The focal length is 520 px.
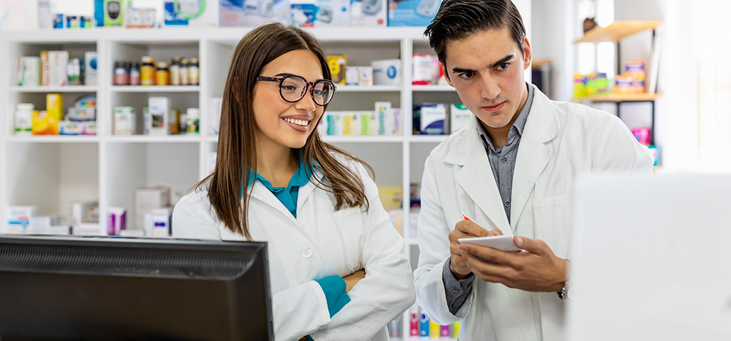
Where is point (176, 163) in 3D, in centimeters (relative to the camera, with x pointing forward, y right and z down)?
(375, -135, -5)

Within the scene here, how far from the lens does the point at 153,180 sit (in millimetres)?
3779

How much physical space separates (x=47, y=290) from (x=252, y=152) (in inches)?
28.1

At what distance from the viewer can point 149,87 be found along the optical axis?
3.33 metres

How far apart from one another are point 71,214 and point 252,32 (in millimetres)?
2795

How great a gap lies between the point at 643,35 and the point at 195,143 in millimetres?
3830

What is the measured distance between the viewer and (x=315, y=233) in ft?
4.76

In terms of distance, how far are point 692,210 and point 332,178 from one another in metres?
1.12

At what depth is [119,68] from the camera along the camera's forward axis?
11.0 feet

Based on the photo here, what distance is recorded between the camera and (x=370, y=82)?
329 centimetres

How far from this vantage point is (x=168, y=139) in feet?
10.9

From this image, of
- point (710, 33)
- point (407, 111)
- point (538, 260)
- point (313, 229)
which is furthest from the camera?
point (710, 33)

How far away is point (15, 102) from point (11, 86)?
11 centimetres

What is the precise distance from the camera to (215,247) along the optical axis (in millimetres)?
794

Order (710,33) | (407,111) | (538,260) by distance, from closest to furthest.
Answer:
(538,260), (407,111), (710,33)

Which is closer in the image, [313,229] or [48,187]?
[313,229]

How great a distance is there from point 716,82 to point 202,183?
4080 mm

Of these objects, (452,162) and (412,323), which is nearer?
(452,162)

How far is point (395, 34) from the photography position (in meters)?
3.23

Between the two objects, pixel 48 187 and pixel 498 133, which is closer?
pixel 498 133

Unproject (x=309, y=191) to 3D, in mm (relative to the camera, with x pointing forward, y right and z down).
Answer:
(1498, -160, 60)

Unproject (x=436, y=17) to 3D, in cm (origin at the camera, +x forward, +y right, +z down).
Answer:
(151, 21, -44)

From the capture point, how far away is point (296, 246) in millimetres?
1399
